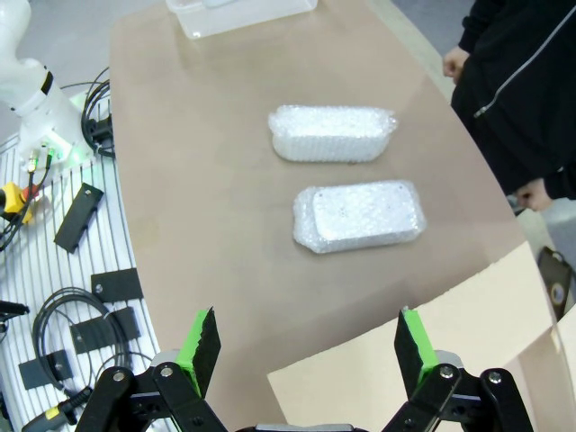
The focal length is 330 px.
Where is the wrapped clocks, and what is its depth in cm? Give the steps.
Pixel: (332, 134)
Edge pixels: (271, 133), (390, 135)
Span in the image = √((390 - 271)² + (135 - 133)²) = 119 px
Real span ≈ 16.6 cm
Depth = focal length × real span / span in the image = 330 × 16.6 / 119 = 46.0 cm
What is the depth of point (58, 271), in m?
0.575
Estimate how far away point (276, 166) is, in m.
0.487
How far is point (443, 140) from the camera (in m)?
0.511
